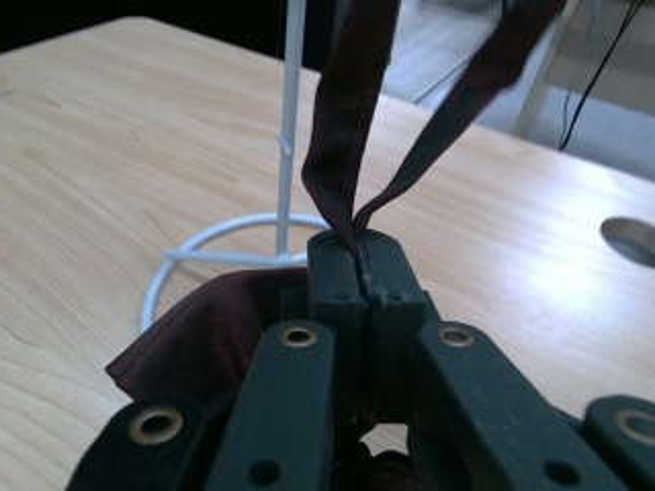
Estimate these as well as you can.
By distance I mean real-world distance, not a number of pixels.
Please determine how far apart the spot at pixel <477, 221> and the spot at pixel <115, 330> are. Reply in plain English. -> The vector from the spot at pixel <477, 221> to the spot at pixel <115, 330> has a length of 22.2 cm.
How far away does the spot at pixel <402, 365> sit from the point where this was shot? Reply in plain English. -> The picture puts the spot at pixel <402, 365> at a depth of 8.1 cm.
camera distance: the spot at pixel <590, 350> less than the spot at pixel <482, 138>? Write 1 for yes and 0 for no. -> 1
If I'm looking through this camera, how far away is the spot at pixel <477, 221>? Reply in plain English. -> The depth of the spot at pixel <477, 221> is 29.2 cm.
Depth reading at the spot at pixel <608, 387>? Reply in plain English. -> Looking through the camera, the spot at pixel <608, 387> is about 21.0 cm away.
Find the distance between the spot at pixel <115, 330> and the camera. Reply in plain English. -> Judging by eye, the spot at pixel <115, 330> is 20.7 cm from the camera.
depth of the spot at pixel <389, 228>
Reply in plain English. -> The spot at pixel <389, 228> sits 28.1 cm from the camera.
